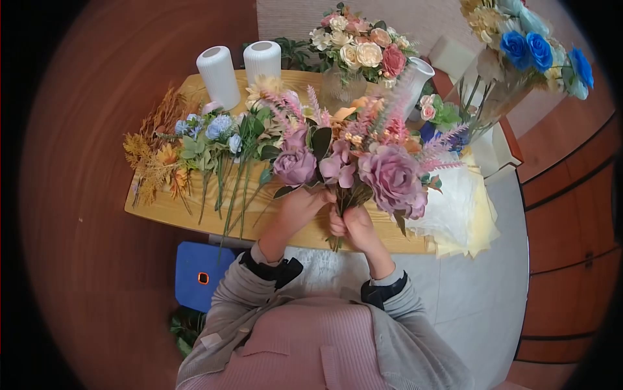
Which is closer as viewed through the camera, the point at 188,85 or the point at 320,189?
the point at 320,189

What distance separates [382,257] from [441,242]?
23.9cm

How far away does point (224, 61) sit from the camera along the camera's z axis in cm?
37.8

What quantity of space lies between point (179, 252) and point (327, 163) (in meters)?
0.77

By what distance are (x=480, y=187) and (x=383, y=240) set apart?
455 mm

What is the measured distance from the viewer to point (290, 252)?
57.3cm

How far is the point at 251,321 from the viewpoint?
25.6 centimetres

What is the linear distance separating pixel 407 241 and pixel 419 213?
0.27m

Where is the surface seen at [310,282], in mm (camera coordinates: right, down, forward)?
(-35, 220, 480)

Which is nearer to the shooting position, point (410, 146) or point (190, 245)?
point (410, 146)

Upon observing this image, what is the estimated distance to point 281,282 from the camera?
0.35 m

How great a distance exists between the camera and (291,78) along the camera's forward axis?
60.4 centimetres

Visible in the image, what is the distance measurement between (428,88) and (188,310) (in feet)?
4.53

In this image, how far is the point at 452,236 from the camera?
42.8 cm

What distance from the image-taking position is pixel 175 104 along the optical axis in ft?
1.56

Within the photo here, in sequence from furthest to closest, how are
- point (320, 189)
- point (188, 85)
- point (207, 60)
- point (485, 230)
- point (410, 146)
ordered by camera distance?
point (188, 85) > point (485, 230) > point (207, 60) > point (320, 189) > point (410, 146)

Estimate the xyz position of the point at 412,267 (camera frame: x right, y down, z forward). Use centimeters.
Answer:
(61.0, 48.9, 122.4)

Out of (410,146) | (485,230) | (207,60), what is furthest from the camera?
(485,230)

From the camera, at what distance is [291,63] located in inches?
51.41

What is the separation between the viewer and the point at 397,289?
347mm

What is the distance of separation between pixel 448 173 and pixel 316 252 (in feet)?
1.51

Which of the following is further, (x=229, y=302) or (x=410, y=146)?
(x=229, y=302)

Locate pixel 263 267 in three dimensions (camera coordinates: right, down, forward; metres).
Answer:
(-0.105, 0.122, 0.315)
